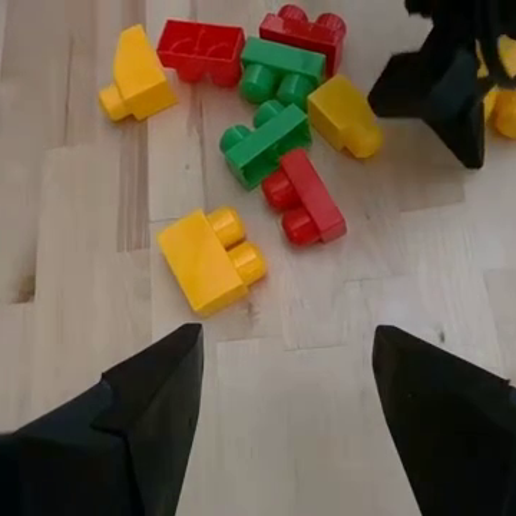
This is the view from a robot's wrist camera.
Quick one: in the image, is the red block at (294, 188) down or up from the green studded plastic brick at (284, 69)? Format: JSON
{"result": "down"}
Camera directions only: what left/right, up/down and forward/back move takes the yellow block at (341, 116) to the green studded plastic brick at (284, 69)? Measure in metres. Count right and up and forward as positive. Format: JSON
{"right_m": -0.039, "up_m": 0.041, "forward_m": 0.018}
